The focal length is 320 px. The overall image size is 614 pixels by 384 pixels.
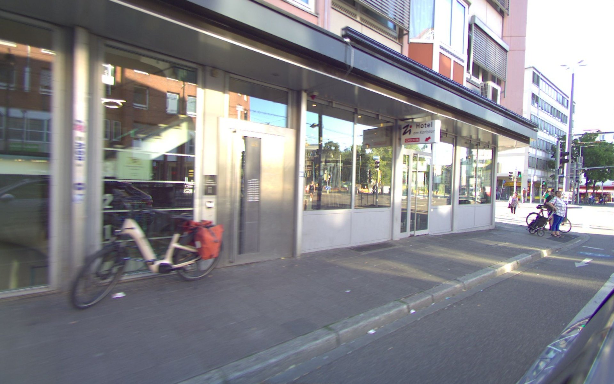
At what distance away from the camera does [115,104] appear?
351 inches

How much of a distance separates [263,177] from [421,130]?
167 inches

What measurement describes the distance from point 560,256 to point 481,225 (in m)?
3.80

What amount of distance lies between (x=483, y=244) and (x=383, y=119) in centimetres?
392

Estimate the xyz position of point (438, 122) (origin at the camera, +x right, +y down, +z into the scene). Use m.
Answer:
(3.54, -1.64, 8.26)

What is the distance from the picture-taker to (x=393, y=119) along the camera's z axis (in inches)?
311

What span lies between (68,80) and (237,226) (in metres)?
2.83

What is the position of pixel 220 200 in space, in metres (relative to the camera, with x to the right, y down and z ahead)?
(-1.27, 0.18, 4.91)

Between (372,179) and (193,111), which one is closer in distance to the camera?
(193,111)

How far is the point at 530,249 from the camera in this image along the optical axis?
758cm

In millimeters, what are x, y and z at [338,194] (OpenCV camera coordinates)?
(1016, 171, 8985)

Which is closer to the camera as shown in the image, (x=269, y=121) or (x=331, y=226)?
(x=269, y=121)

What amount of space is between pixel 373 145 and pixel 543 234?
7.35 meters

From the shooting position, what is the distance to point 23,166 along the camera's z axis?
3.67 meters

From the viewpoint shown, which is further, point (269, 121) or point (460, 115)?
point (460, 115)

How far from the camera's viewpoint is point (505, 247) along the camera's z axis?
758 centimetres

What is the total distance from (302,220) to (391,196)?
297 cm

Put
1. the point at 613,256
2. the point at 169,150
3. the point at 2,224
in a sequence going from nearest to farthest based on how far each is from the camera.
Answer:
the point at 169,150 < the point at 2,224 < the point at 613,256

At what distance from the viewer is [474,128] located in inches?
367

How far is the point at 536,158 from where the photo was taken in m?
49.0

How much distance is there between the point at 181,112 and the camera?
478 centimetres

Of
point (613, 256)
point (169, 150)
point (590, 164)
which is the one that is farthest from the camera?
point (590, 164)

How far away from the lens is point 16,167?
3626mm
